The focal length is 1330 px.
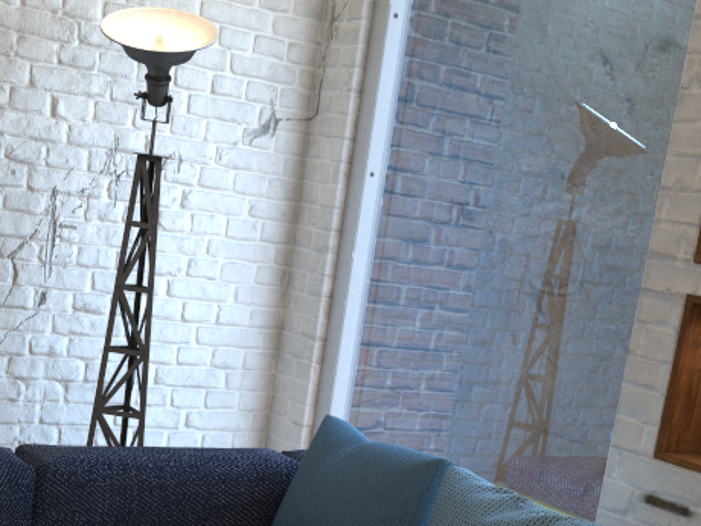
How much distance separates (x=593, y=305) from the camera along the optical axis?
359 centimetres

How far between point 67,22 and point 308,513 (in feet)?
5.77

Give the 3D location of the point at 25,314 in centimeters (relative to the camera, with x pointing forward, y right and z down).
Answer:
(417, -102, 16)

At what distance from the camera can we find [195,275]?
4.49 metres

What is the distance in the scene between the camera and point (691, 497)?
2.89 m

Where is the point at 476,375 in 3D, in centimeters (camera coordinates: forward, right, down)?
(395, 37, 33)

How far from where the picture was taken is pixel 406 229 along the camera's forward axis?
4311mm

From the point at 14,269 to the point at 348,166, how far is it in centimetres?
114

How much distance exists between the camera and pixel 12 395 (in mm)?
4173

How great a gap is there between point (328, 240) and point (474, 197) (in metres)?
0.64

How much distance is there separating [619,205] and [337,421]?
0.93 meters

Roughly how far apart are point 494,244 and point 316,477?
974 mm

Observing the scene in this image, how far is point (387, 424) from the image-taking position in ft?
14.1

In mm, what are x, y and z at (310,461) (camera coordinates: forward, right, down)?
(3444, -105, 516)

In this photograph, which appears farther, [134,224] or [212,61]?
[212,61]

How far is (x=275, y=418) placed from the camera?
4.67 m

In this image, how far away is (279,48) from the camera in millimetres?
4578

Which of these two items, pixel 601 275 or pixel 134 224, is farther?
pixel 134 224

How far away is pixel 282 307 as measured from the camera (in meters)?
4.69

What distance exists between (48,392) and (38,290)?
0.33m

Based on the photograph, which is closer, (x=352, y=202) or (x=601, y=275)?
(x=601, y=275)

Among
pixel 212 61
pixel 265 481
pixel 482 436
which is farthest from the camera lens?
pixel 212 61

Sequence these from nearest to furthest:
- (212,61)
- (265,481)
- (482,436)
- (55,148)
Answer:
(265,481) → (482,436) → (55,148) → (212,61)
